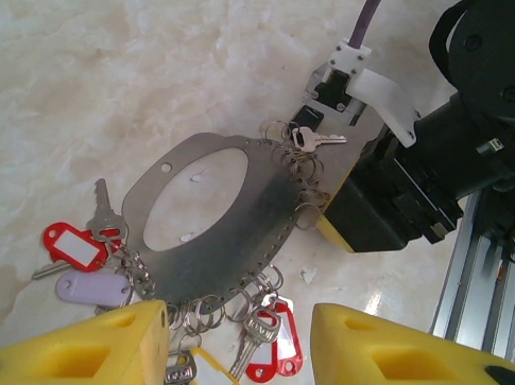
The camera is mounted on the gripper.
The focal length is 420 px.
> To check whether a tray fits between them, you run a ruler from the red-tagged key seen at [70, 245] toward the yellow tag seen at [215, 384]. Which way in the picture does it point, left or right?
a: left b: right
b: right
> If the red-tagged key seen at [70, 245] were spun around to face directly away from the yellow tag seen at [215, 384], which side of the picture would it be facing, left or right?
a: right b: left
b: left
